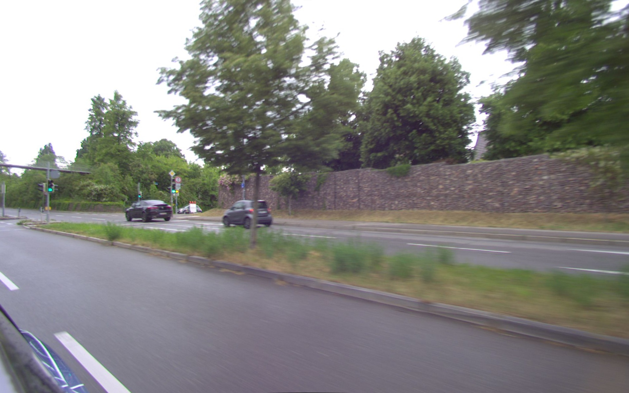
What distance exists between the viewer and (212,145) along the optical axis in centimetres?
762

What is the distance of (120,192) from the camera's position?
49.7 metres

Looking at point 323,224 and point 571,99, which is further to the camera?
point 323,224

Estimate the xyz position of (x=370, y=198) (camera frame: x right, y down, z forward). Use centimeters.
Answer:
(419, 20, 2274)

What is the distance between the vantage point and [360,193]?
914 inches

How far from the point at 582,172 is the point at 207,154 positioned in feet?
56.0

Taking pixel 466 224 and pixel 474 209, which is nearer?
pixel 466 224

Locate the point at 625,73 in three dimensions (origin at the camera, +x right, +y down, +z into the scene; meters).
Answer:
(3.10, -1.17, 3.21)

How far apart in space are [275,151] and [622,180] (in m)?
16.2

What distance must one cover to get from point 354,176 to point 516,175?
9880 millimetres

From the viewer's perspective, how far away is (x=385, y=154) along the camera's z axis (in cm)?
2368

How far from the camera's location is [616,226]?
13607mm

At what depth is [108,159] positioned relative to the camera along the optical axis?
55.4m

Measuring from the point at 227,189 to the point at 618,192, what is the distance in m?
28.1

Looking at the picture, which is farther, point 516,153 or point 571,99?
point 516,153

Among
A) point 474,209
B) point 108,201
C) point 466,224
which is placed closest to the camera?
point 466,224

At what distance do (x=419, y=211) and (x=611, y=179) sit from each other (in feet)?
29.4

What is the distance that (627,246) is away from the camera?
9937mm

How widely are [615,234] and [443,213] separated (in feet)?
25.7

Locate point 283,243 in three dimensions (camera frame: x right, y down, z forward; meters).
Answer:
(-0.76, 1.37, 9.60)

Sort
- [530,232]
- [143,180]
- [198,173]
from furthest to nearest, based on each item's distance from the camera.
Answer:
[198,173] → [143,180] → [530,232]

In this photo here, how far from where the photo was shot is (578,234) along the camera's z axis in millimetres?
12343

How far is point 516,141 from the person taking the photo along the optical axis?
66.7 feet
